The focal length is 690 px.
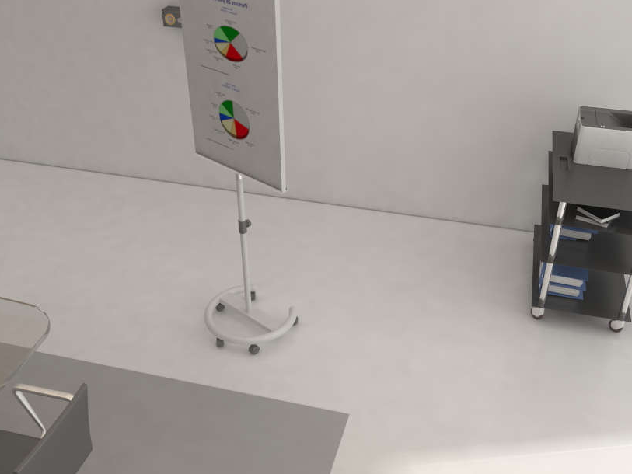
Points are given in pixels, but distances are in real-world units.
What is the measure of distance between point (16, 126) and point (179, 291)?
2.51m

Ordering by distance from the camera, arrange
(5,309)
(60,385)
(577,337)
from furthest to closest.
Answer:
(577,337) > (60,385) > (5,309)

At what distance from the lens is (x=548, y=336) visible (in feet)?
13.3

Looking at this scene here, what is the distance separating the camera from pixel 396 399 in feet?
11.9

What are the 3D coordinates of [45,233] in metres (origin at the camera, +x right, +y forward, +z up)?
(-1.95, 5.06, 0.02)

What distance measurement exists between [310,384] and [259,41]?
180 centimetres

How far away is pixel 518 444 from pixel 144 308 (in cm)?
233

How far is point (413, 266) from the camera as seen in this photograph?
4671mm

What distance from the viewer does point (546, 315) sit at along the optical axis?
165 inches

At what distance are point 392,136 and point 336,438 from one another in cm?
236

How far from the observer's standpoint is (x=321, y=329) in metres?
4.12

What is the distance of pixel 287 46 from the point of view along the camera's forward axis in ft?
15.9

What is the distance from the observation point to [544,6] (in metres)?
4.22

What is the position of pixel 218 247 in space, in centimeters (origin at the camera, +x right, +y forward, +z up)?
(-69, 489, -7)

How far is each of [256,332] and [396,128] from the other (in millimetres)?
1824

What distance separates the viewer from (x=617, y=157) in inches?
157

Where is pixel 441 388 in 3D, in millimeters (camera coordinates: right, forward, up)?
(678, 3686, -818)

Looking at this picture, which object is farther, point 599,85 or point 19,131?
point 19,131

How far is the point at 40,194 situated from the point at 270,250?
204cm

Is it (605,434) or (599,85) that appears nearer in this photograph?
(605,434)

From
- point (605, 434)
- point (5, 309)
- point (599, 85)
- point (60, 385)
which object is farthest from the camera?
point (599, 85)

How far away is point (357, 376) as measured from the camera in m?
3.77
